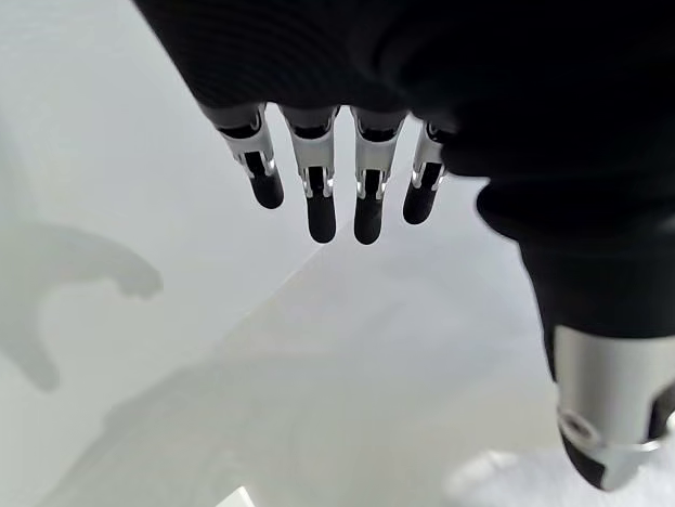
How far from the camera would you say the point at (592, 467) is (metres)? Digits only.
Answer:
0.075
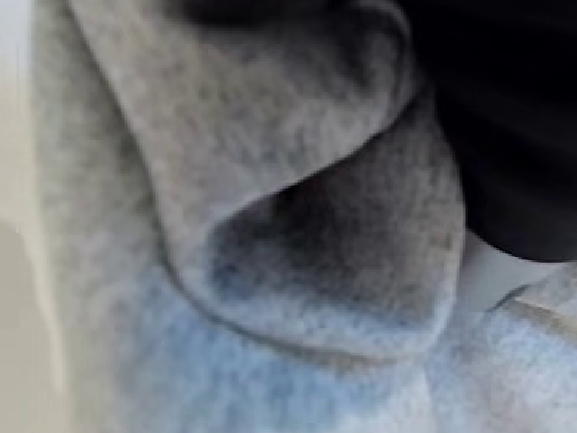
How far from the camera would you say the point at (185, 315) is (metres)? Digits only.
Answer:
0.059
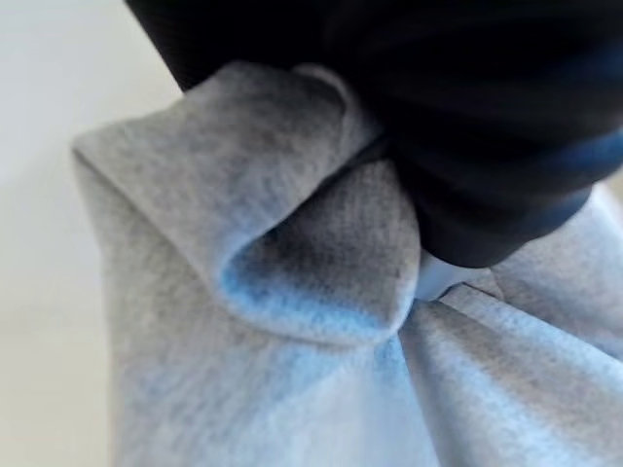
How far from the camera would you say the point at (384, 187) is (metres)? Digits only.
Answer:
0.062
